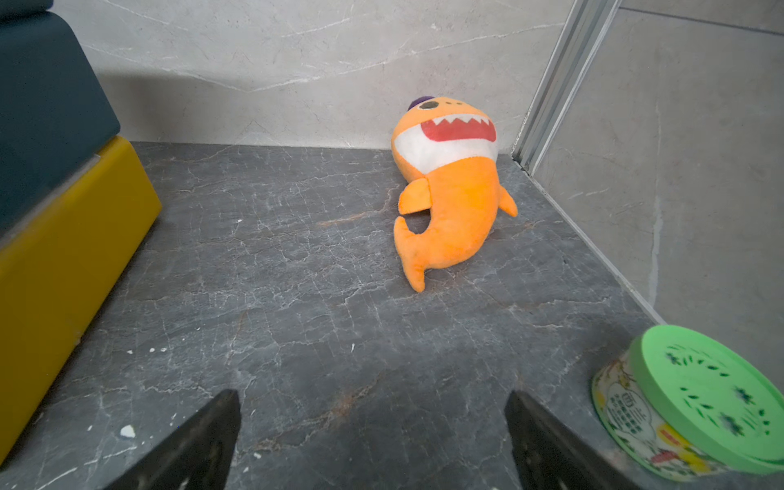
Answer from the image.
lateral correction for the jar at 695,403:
right
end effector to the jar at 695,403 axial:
1.3 inches
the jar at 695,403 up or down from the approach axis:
down
